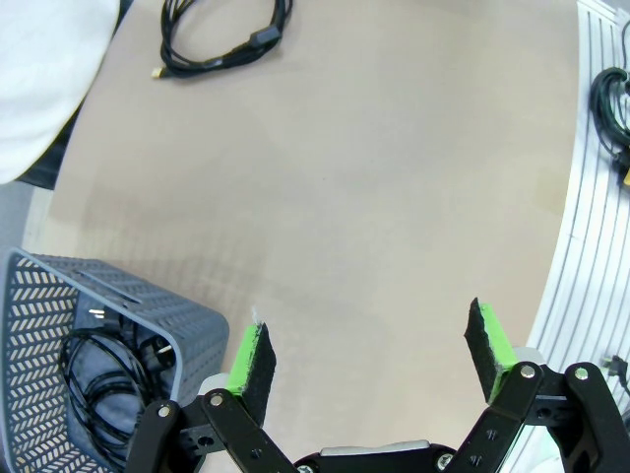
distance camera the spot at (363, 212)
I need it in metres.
0.340 meters
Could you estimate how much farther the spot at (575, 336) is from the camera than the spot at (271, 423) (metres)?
0.100 meters
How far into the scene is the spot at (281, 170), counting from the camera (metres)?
0.349 meters
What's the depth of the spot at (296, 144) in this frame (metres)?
0.348 meters
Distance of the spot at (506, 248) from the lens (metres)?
0.324 meters
